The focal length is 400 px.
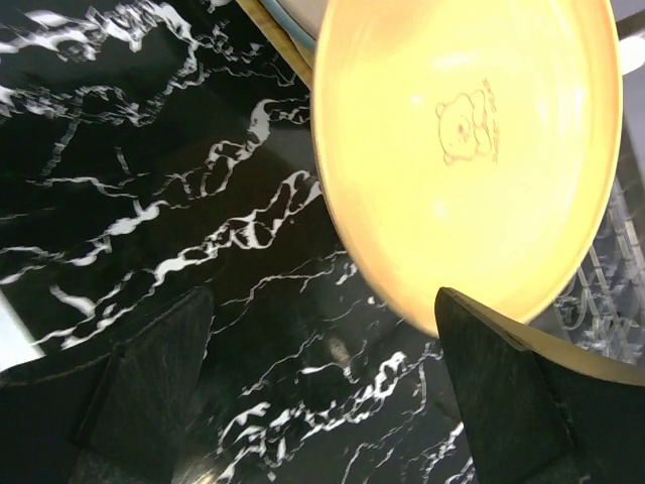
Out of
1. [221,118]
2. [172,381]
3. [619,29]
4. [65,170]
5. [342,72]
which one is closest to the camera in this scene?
[172,381]

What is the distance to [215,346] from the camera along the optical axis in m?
0.24

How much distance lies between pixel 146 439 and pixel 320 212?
21.7 cm

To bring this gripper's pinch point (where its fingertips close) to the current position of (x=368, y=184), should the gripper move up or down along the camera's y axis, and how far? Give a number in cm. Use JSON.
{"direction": "up", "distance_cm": 4.6}

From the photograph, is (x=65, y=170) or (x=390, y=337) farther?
(x=390, y=337)

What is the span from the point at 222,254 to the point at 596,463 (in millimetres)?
219

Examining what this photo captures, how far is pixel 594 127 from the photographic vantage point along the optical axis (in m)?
0.22

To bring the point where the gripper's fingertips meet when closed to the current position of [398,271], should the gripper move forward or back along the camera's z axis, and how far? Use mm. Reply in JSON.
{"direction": "forward", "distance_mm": 26}

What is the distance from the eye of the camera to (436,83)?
0.620 feet

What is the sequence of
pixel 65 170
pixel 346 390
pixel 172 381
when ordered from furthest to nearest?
pixel 346 390, pixel 65 170, pixel 172 381

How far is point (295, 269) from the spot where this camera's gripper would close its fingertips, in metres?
0.13

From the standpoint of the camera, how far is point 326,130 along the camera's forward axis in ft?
0.46

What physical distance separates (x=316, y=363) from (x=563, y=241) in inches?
6.93

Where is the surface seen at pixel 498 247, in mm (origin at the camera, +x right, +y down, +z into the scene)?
(93, 1, 213)

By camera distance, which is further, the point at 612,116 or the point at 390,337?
the point at 390,337

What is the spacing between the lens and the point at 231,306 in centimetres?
25.1

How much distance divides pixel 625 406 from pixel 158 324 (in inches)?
3.95

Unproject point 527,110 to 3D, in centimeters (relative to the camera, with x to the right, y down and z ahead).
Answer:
(11.1, -7.5, 21.6)

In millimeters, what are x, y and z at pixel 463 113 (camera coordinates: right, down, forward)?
(69, -67, 199)

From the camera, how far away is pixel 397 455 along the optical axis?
31.6 centimetres

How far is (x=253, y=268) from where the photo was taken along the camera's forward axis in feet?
0.86

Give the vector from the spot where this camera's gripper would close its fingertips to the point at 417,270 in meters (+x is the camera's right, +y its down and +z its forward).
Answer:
(0.044, -0.008, 0.035)

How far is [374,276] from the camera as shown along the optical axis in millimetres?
157

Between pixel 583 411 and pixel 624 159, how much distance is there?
21.77 inches

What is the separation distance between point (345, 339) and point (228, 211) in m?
0.13

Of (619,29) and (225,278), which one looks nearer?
(225,278)

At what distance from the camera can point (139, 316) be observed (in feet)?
0.72
